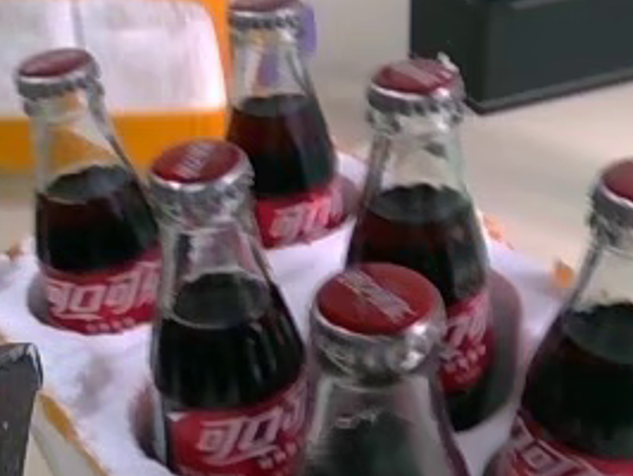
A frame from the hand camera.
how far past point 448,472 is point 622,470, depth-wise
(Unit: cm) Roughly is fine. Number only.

4

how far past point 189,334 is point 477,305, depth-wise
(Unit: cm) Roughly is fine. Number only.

5

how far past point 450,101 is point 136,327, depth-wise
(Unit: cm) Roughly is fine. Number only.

6

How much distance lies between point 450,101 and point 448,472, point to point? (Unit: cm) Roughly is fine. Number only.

11

